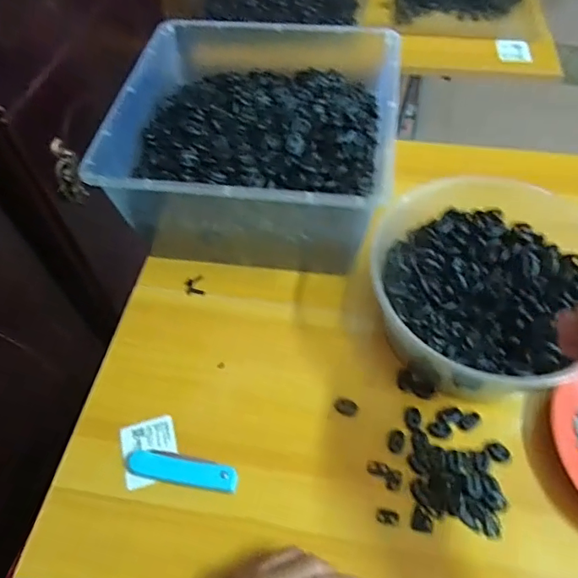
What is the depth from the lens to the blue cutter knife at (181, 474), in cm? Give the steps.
Edge pixels: (125, 459), (238, 482)
Real size parallel to the image plane ≈ 10.3 cm
Apparent size = √((238 - 125)² + (482 - 459)²) = 115 px
Focal length ≈ 500 px
Distance = focal length × real size / apparent size = 500 × 10.3 / 115 = 44.8 cm
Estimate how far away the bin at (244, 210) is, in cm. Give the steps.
Edge pixels: (80, 164), (394, 164)
Real size parallel to the image plane ≈ 37.2 cm
Apparent size = 394 - 80 = 314 px
Distance = focal length × real size / apparent size = 500 × 37.2 / 314 = 59.2 cm
